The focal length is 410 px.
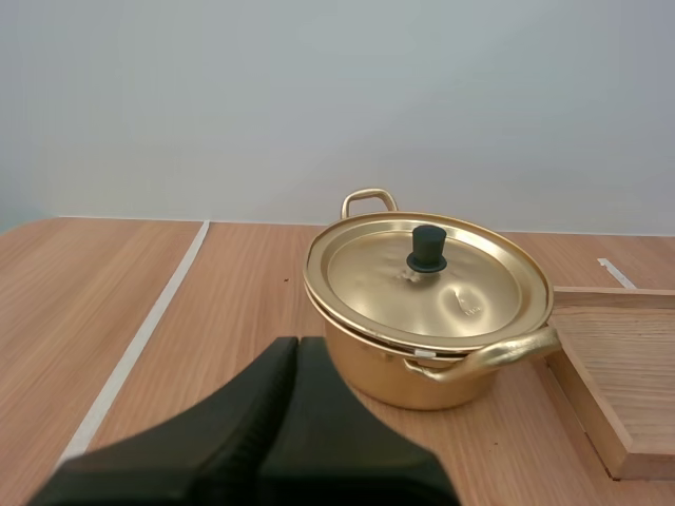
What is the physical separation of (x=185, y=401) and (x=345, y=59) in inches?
13.04

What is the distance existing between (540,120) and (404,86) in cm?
15.1

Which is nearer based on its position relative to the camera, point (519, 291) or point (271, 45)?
point (519, 291)

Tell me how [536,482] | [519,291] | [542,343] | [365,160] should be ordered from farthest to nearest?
[365,160] → [519,291] → [536,482] → [542,343]

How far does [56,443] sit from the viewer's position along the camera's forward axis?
0.241 meters

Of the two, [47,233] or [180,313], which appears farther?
[47,233]

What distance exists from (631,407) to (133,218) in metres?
0.515

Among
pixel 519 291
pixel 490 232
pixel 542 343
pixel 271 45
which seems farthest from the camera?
pixel 271 45

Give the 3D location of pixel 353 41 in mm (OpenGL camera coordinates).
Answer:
(8, 201, -389)

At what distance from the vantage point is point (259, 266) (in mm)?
415

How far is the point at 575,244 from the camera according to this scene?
481mm

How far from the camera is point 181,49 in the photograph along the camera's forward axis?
390mm

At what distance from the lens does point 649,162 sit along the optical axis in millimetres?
457

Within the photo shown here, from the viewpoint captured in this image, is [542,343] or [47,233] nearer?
[542,343]

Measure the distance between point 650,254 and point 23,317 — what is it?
62.9 centimetres

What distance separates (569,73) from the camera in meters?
0.406

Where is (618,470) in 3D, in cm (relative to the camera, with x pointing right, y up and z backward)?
(15.7, -12.6, -23.3)

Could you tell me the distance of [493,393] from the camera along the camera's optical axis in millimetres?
287

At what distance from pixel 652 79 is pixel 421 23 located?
24.4cm

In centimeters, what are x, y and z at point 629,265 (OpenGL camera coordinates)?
(31.1, -1.5, -44.4)

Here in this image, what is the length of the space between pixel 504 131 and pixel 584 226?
0.169 metres

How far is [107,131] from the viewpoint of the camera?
17.00 inches

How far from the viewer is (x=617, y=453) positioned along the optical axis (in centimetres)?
23.2
